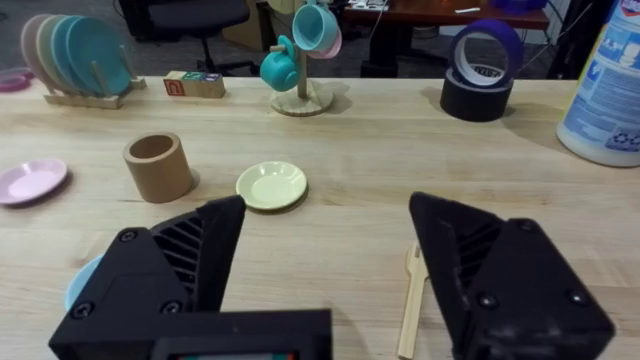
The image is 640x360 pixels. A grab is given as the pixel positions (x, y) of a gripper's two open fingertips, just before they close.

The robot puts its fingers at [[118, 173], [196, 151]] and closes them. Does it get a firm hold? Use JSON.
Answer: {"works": true}

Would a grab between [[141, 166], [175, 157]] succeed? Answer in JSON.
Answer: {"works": false, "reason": "too_narrow"}

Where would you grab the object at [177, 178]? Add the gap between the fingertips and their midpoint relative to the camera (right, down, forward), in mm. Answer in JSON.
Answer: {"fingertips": [[122, 180], [195, 156]], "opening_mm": 79, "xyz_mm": [-184, -8, 410]}

